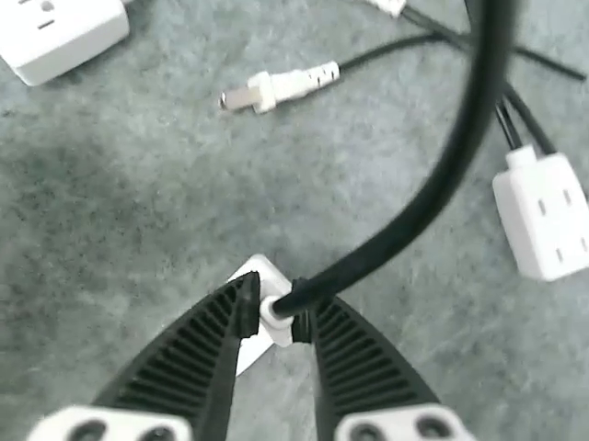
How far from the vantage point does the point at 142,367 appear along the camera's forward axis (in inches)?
3.44

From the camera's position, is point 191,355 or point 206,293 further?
point 206,293

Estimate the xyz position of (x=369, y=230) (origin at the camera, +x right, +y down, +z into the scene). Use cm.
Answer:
(3.0, 0.4, 18.8)

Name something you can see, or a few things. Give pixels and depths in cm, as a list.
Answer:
- white socket (548, 221): 17.9 cm
- small white plug (280, 334): 12.8 cm
- loose two-prong plug (276, 87): 17.4 cm

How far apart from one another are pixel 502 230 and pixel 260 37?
143mm

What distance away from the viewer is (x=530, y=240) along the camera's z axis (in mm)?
180

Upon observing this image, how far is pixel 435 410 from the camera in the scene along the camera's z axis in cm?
7.8

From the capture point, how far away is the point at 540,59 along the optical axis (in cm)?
20.3

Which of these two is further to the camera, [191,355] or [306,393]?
[306,393]

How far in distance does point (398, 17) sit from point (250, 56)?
7.3 centimetres

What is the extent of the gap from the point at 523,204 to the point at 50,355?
0.208m

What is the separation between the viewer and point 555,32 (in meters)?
0.205

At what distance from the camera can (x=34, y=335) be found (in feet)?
0.556

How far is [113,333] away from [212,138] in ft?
0.303

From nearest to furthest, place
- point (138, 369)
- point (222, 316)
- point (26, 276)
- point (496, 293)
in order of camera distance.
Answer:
1. point (138, 369)
2. point (222, 316)
3. point (26, 276)
4. point (496, 293)

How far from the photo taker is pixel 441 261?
19.1 centimetres

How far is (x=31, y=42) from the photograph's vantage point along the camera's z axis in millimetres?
154

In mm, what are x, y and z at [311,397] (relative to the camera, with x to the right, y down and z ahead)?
(4, 77, 180)
